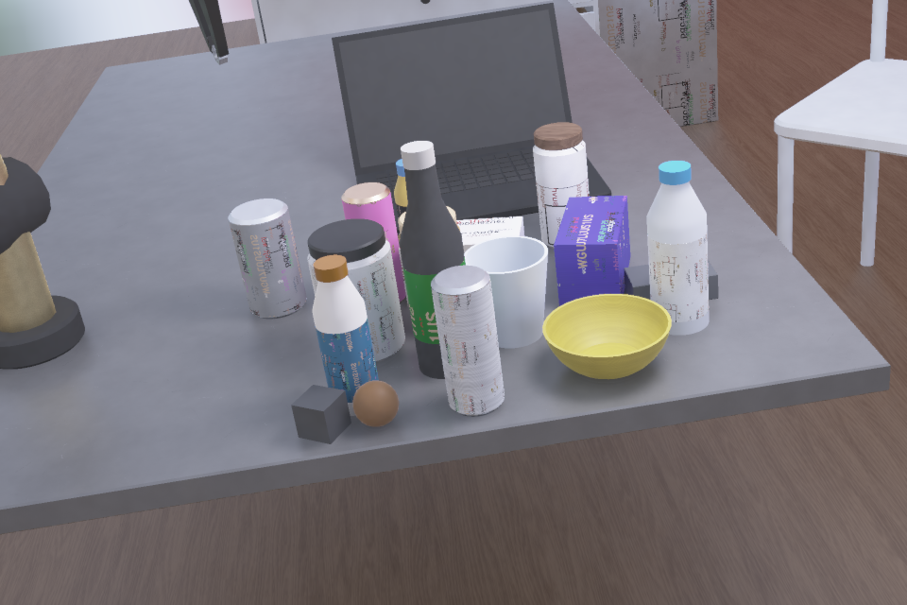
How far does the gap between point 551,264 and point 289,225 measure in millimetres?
302

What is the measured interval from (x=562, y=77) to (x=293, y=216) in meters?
0.436

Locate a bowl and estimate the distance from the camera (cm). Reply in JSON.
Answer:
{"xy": [607, 334], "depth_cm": 112.2}

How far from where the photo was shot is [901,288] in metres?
2.373

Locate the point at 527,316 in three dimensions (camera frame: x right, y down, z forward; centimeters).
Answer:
(7.4, 1.4, 112.3)

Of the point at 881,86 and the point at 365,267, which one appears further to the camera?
the point at 881,86

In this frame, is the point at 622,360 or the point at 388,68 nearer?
the point at 622,360

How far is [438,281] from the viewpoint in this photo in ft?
3.266

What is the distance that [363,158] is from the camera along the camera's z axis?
160.0 centimetres

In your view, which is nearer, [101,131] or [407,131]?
[407,131]

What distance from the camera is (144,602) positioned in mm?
1795

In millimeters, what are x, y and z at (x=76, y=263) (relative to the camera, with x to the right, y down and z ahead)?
(-495, -51, 1478)

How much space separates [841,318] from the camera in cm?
111.4

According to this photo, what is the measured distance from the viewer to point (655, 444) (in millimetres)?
1996

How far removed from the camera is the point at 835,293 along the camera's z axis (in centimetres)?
239.0

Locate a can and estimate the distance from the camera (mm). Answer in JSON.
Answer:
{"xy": [468, 339], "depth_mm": 998}

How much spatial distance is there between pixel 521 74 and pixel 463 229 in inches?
17.84

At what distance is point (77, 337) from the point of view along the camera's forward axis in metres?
1.267

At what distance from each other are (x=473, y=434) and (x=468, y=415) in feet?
0.074
